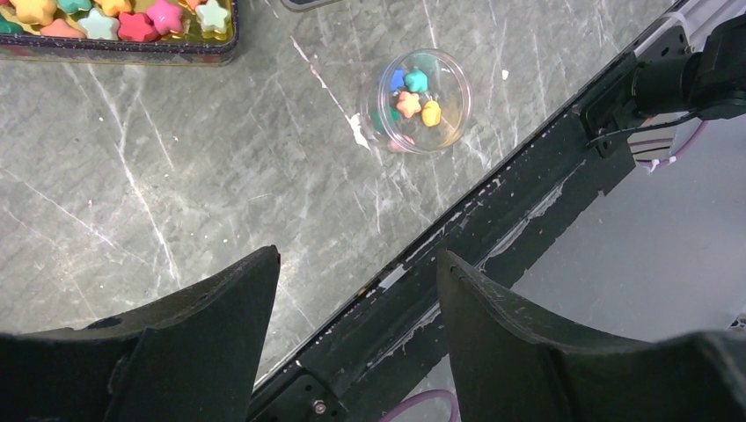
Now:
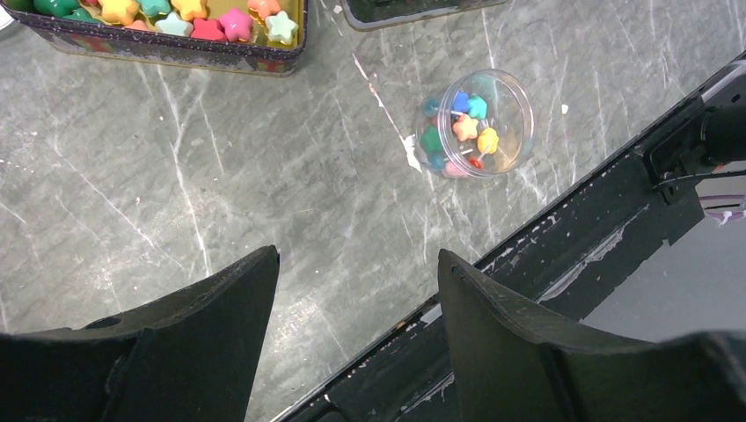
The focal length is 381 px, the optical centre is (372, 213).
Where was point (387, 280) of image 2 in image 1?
[344, 254]
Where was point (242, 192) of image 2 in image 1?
[195, 185]
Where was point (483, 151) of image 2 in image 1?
[428, 124]
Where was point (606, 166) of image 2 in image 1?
[546, 127]
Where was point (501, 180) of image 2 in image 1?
[447, 149]
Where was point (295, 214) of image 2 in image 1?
[249, 201]
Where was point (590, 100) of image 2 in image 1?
[530, 64]
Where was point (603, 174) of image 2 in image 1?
[543, 135]
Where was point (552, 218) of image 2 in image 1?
[496, 181]
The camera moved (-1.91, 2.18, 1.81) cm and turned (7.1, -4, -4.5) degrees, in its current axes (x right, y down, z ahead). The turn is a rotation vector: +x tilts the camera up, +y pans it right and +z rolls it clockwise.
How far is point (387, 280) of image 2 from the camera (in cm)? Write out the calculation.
In image 1: (344, 254)
Lens distortion: small
Without the rotation = (344, 254) rotated by (-7.1, 4, 4.5) degrees = (365, 301)
Disparity in x = 365 - 387 = -22 px
Pixels from centre = 365 - 372 = -7 px
Depth = (focal length * move right - pixels from centre * move ahead) / disparity = (381 * (-1.91) - (-7) * 1.81) / (-22) = (-727.71 - (-12.67)) / (-22) = -715.04 / (-22) = 32.5 cm
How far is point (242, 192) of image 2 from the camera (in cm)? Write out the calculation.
In image 1: (195, 185)
Lens distortion: small
Without the rotation = (195, 185) rotated by (-7.1, 4, 4.5) degrees = (228, 220)
Disparity in y = 220 - 192 = 28 px
Pixels from centre = 220 - 213 = 7 px
Depth = (focal length * move down - pixels from centre * move ahead) / disparity = (381 * 2.18 - 7 * 1.81) / 28 = (830.58 - 12.67) / 28 = 817.91 / 28 = 29.2 cm
